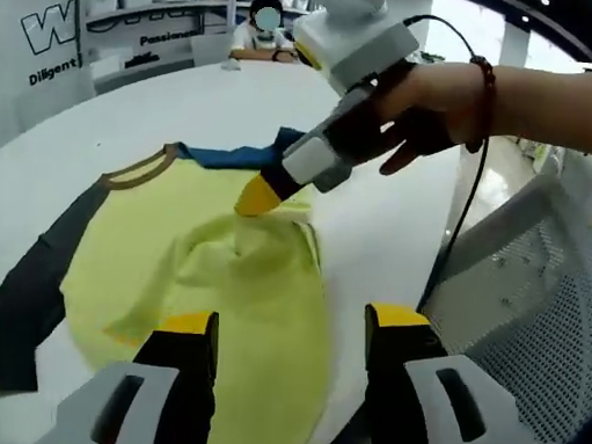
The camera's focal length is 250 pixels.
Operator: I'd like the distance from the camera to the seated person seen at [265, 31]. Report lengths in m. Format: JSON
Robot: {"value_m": 1.226}
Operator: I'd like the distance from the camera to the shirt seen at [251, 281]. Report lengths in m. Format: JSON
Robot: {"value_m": 0.213}
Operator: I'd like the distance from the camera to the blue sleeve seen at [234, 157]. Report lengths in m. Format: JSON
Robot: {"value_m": 0.346}
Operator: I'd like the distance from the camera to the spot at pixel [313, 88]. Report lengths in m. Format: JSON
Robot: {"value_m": 0.717}
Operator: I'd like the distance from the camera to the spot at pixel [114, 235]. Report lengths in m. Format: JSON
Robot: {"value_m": 0.225}
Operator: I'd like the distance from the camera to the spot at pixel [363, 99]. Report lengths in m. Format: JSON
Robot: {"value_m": 0.121}
